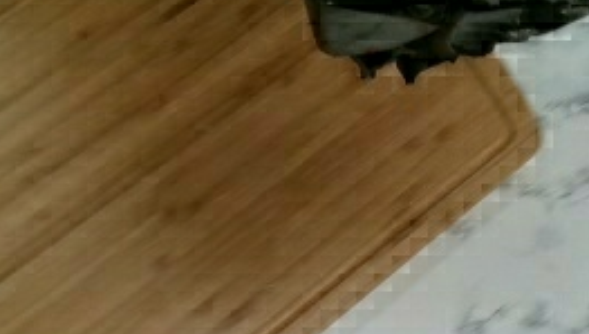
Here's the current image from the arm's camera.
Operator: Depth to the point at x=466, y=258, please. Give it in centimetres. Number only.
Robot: 41.7
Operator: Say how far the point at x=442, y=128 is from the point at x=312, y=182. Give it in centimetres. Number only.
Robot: 8.6
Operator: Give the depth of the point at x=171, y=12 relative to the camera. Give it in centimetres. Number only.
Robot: 43.6
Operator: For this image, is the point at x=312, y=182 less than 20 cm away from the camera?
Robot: Nope
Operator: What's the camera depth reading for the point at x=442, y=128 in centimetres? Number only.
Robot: 42.1
